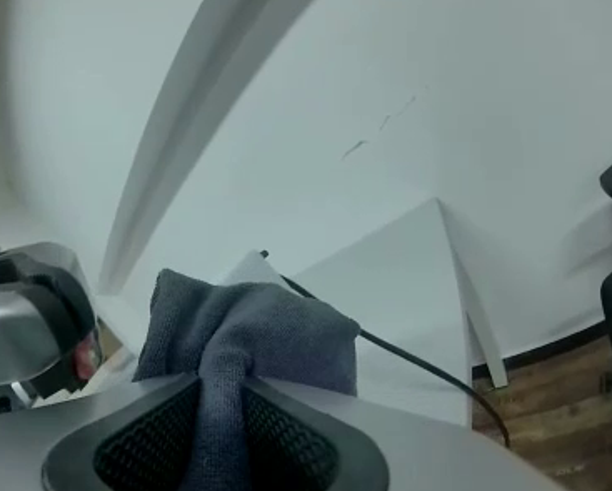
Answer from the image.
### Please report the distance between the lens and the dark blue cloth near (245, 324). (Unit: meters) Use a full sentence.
The distance from the camera to the dark blue cloth near (245, 324) is 0.113 meters.

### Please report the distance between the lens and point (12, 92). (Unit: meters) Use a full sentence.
The distance from the camera to point (12, 92) is 0.733 meters.

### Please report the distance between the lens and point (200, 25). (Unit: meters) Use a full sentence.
The distance from the camera to point (200, 25) is 0.493 meters.

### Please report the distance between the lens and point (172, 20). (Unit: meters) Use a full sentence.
The distance from the camera to point (172, 20) is 0.461 meters.

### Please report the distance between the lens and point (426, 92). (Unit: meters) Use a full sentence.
The distance from the camera to point (426, 92) is 0.569 meters.

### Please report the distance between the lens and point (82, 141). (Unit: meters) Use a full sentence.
The distance from the camera to point (82, 141) is 0.786 meters.

